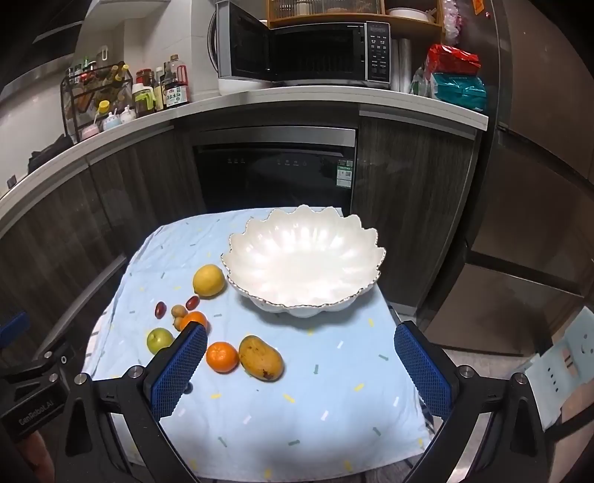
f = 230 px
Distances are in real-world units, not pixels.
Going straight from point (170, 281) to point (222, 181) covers 0.481m.
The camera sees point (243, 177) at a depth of 0.735m.
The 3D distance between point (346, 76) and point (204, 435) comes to 0.959m.
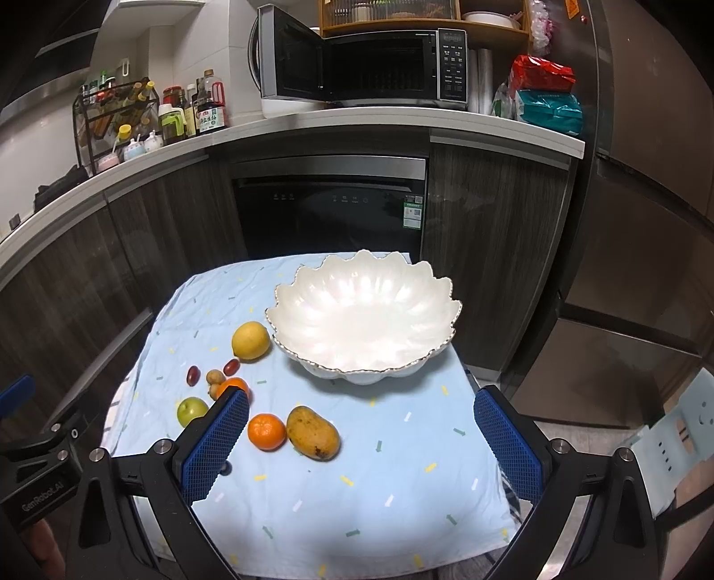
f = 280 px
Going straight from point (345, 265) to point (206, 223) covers 0.541m.
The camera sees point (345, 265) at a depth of 0.505m.
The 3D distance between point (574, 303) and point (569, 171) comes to 0.286m.
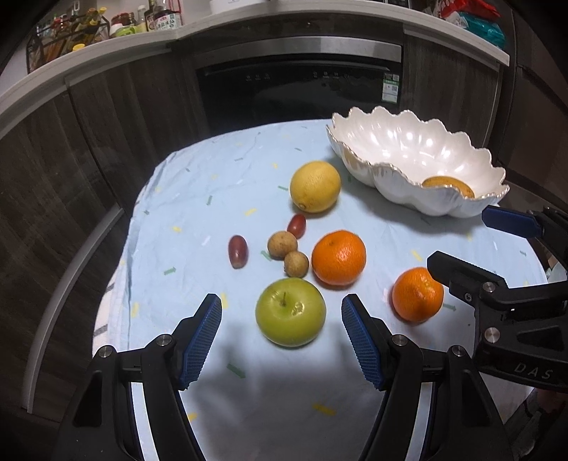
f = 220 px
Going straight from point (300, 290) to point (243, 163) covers 0.262m.
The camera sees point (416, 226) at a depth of 0.218m.
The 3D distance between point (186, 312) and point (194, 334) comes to 0.106m.
